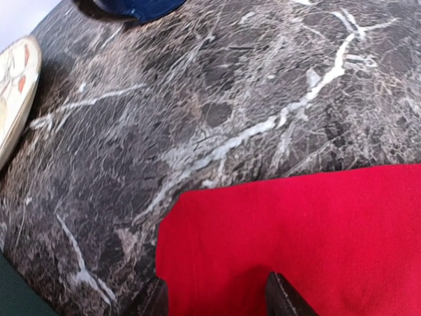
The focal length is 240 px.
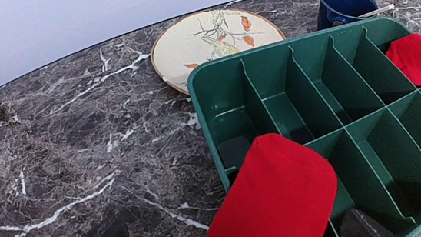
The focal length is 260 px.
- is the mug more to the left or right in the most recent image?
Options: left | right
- right
